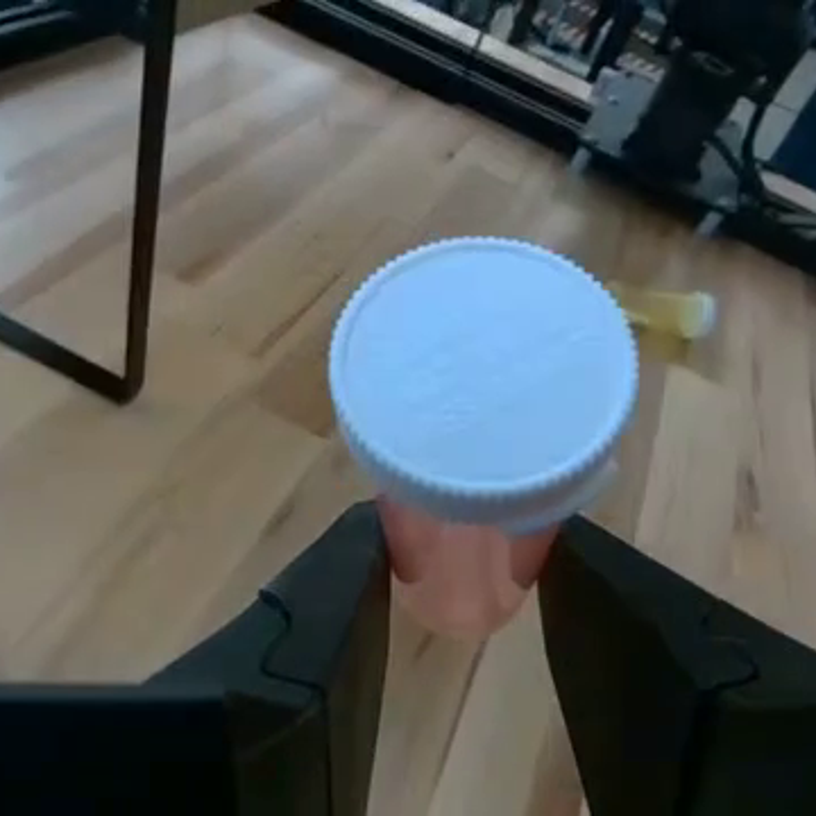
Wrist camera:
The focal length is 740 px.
Relative to the camera, the white cap at (481, 354) sits at a depth of 6.6 centimetres.
For the white cap at (481, 354), the width is 2.7 centimetres.
